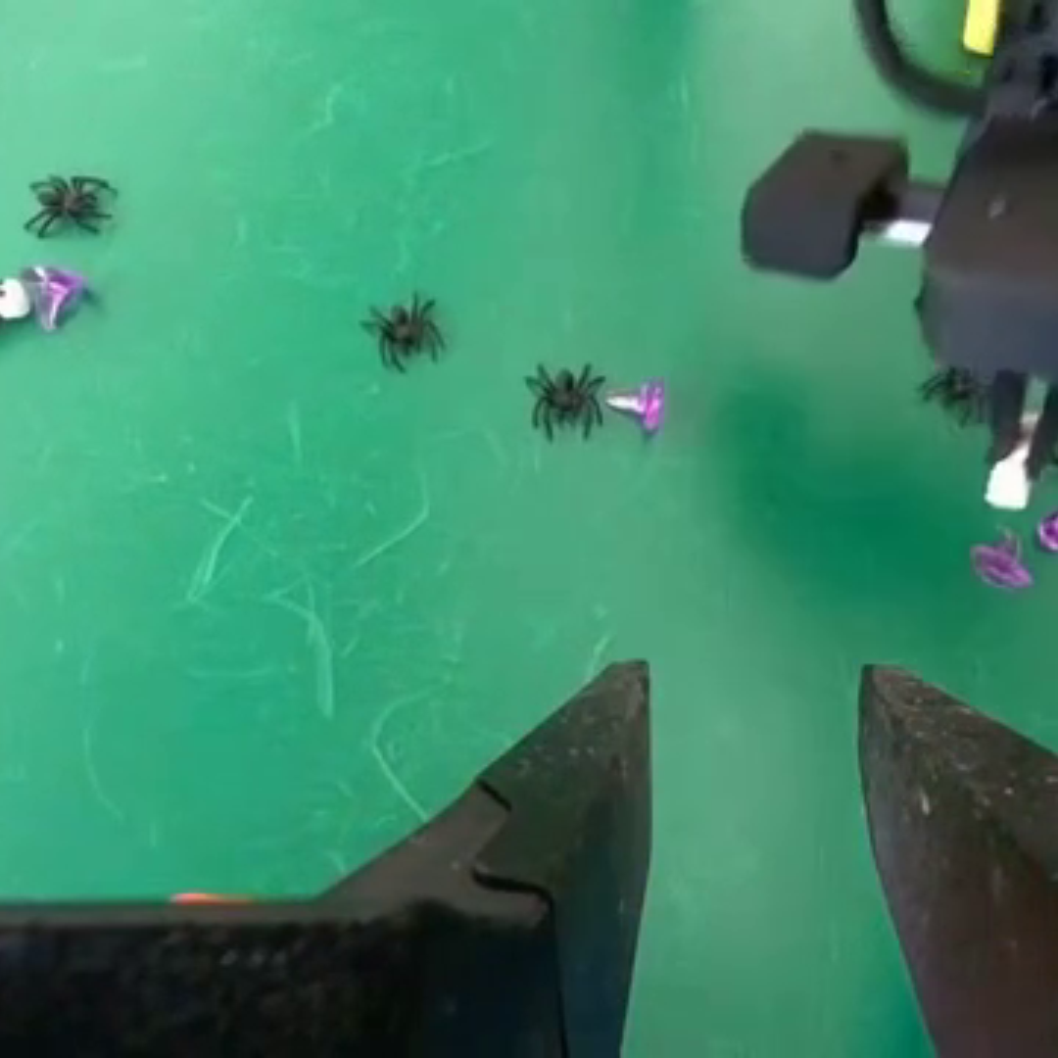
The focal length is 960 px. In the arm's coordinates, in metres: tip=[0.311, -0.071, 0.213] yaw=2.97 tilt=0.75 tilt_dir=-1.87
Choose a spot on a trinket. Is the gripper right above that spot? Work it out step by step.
Trinket: at (1012, 480)
Where the gripper would land: (631, 854)
Error right in the picture ≈ 0.132 m
Error up in the picture ≈ 0.124 m
Picture right, in the arm's axes = (cos(yaw), sin(yaw)) = (cos(2.97), sin(2.97)) = (-0.985, 0.171)
Picture up, in the arm's axes = (-sin(yaw), cos(yaw)) = (-0.171, -0.985)
Move = error right × picture right + error up × picture up = 0.132 × (-0.985, 0.171) + 0.124 × (-0.171, -0.985) = (-0.151, -0.100) m
Goal = tip + move = (0.311, -0.071) + (-0.151, -0.100) = (0.160, -0.171) m
Length of the move = √((-0.151)² + (-0.100)²) = 0.181 m
Lined up (within 0.02 m)? 0.181 ≥ 0.02, so no
